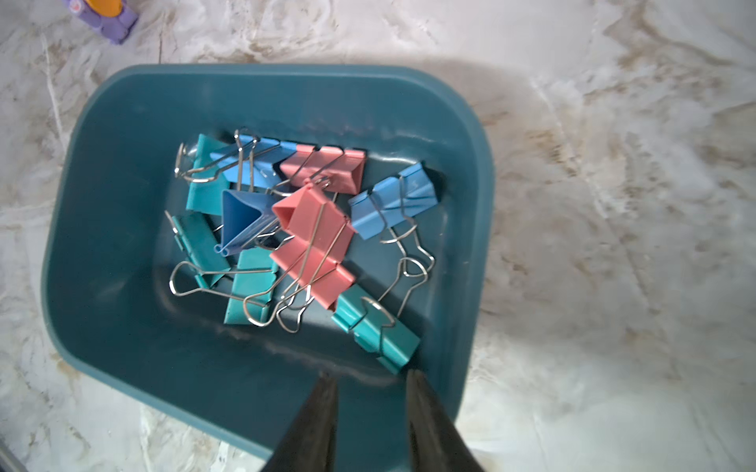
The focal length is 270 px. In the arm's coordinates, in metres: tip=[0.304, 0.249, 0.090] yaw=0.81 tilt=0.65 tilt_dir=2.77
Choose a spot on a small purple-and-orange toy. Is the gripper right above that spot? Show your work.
Small purple-and-orange toy: at (102, 17)
Where the gripper would land: (402, 344)
Gap right in the image ≈ -0.263 m
Gap up in the image ≈ 0.244 m
Image right, in the arm's axes = (cos(yaw), sin(yaw)) = (cos(0.81), sin(0.81)) = (0.689, 0.724)
Image up, in the arm's axes = (-sin(yaw), cos(yaw)) = (-0.724, 0.689)
Move = gap right × image right + gap up × image up = -0.263 × (0.689, 0.724) + 0.244 × (-0.724, 0.689) = (-0.358, -0.022) m
Target = tip + move = (0.304, 0.249) + (-0.358, -0.022) = (-0.054, 0.227) m
Distance to move = √((-0.358)² + (-0.022)²) = 0.359 m
Lined up (within 0.02 m)? 0.359 ≥ 0.02, so no
